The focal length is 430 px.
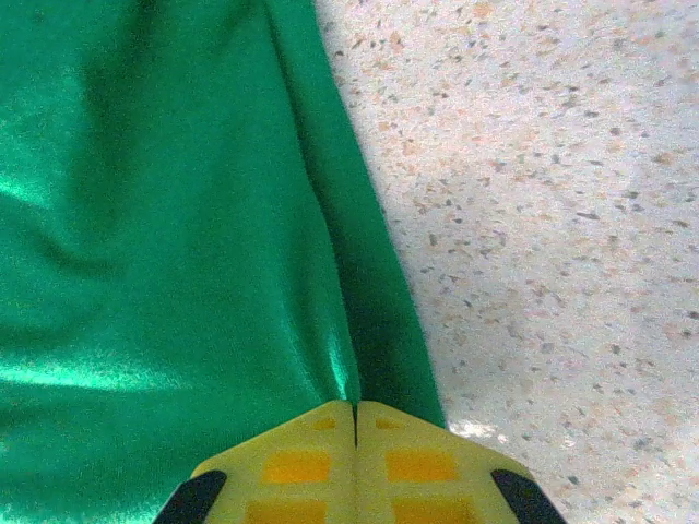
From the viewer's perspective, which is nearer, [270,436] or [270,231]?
[270,436]

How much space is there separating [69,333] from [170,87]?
0.294 feet

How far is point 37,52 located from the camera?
0.140 meters

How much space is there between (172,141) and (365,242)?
7.0 centimetres

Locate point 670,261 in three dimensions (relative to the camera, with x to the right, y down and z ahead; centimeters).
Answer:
(8.4, -0.1, 11.1)

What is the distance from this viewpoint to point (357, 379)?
0.415ft

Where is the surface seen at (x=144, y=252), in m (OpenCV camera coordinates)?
(-0.067, -0.004, 0.139)

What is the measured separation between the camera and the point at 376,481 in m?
0.061

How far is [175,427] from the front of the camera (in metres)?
0.140

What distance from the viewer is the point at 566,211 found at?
0.115 metres

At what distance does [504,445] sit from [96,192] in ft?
0.498

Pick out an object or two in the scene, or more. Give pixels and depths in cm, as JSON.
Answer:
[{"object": "green cloth", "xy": [164, 218], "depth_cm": 13.7}]

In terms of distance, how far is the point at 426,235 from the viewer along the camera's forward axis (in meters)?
0.123

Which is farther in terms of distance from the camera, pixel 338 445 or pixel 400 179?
pixel 400 179

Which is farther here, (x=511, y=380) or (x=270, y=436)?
(x=511, y=380)

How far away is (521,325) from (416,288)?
1.22 inches

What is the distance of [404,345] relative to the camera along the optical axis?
0.416 ft

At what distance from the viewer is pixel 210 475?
0.206 feet
